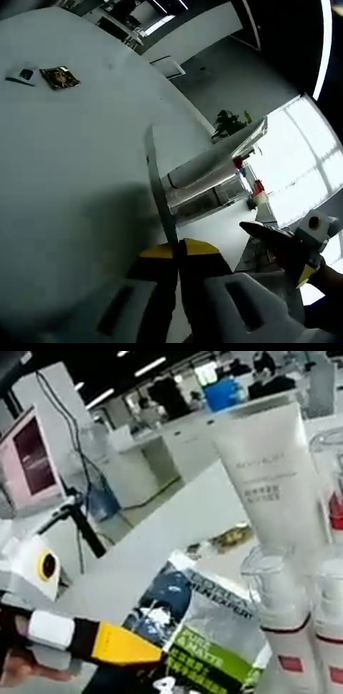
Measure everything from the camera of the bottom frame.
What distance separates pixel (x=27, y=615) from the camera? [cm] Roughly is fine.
23 centimeters.
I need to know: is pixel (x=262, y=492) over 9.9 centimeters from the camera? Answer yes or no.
Yes.
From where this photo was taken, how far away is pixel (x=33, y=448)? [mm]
733 millimeters.
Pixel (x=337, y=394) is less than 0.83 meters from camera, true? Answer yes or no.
No.
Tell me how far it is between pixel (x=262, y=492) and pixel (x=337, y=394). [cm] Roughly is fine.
219 centimeters.
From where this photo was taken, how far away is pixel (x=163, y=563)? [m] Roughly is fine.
0.52 meters.
